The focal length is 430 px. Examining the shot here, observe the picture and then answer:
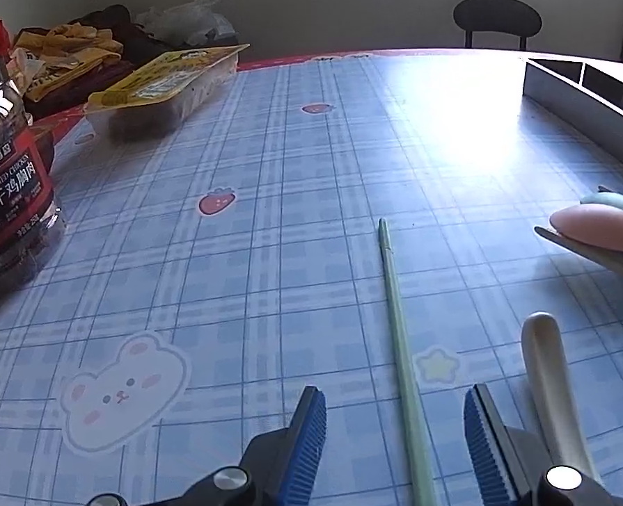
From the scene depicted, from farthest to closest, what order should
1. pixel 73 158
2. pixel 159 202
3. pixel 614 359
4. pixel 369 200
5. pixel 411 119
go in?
pixel 73 158 → pixel 411 119 → pixel 159 202 → pixel 369 200 → pixel 614 359

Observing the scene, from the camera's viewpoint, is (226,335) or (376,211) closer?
(226,335)

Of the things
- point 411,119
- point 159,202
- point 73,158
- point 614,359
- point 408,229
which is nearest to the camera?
point 614,359

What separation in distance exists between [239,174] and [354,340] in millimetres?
170

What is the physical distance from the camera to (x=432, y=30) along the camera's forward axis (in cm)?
115.9

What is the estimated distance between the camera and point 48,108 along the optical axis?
2.015ft

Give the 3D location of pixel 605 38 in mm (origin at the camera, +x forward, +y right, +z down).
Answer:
(1130, 992, -816)

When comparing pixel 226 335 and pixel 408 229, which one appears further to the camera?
pixel 408 229

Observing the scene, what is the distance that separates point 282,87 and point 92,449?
1.314ft

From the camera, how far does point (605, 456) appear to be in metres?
0.113

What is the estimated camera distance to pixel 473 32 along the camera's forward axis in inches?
43.76

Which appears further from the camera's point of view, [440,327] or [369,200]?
[369,200]

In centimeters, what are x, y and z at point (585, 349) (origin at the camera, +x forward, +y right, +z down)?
(15.0, 11.4, 4.0)

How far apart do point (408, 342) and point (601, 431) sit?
87 mm

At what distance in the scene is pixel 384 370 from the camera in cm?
16.0

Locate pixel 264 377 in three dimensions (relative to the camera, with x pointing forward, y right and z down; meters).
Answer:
(0.165, -0.020, 0.049)

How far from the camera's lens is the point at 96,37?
31.51 inches

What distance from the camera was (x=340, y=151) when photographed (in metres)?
0.308

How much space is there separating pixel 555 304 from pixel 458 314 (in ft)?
0.159

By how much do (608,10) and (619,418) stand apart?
1599 mm

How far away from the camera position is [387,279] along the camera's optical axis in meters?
0.195

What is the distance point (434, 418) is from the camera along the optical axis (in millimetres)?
142
